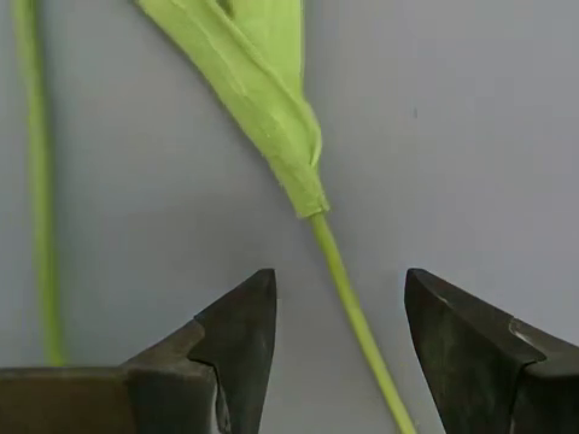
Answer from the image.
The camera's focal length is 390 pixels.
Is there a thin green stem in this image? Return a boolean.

True

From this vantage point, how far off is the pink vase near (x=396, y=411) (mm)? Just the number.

Not in view.

